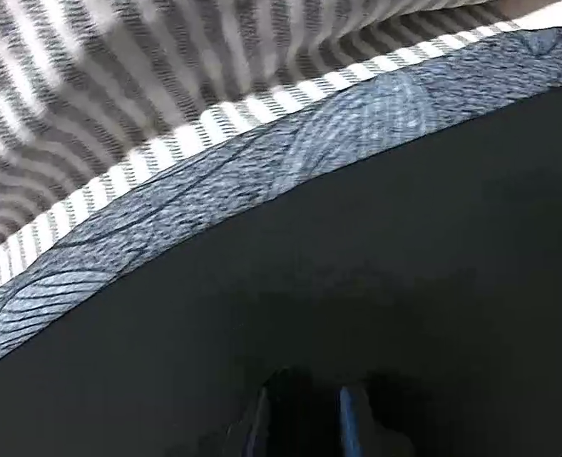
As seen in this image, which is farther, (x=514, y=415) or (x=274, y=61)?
(x=274, y=61)

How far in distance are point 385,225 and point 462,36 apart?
0.149 meters

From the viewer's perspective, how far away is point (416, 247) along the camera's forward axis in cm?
14.9

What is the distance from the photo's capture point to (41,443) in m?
0.134

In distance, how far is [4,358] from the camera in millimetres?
150

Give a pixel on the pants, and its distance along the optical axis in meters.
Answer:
[372,253], 0.150 meters

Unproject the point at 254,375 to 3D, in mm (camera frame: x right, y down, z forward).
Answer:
(-9, 48, 136)

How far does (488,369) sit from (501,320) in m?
0.018

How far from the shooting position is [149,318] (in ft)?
0.492

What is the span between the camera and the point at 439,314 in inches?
5.41

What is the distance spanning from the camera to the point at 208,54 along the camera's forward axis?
18.0 cm

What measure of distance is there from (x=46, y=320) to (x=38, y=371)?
0.021 meters

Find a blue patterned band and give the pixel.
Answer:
(172, 218)

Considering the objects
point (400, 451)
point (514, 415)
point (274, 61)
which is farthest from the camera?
point (274, 61)

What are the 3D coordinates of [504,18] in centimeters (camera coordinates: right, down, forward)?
(13.4, -13.3, 22.2)

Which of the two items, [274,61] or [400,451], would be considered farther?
[274,61]

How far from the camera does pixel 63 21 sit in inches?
5.39

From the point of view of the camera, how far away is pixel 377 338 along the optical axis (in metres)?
0.137

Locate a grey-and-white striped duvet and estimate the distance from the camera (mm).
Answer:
(73, 11), 135 mm
